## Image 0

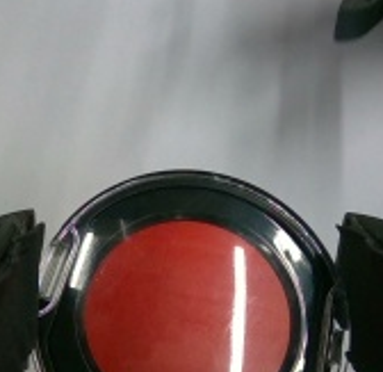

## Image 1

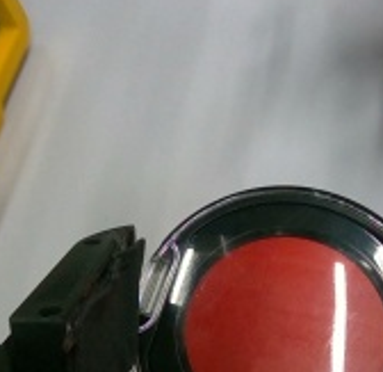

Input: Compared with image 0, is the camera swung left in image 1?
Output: yes
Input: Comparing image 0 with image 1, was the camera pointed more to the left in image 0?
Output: no
